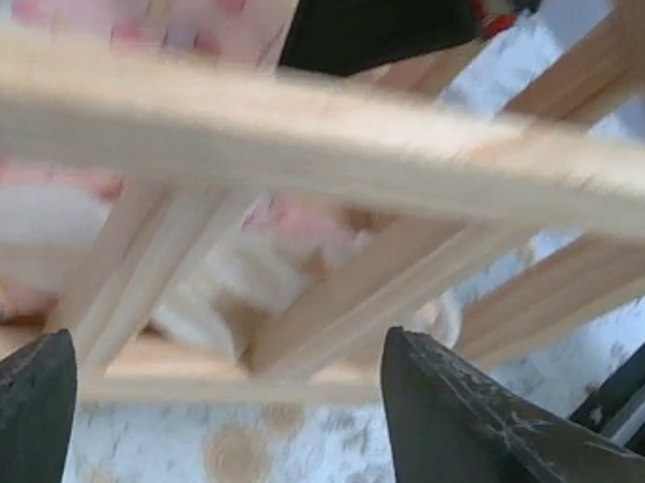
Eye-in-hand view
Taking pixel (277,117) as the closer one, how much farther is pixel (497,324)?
15.8cm
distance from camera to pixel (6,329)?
29.0cm
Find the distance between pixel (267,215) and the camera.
30.4cm
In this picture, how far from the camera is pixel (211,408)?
45.5cm
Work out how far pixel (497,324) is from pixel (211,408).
19.3cm
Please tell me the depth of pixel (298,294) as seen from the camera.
30.6cm
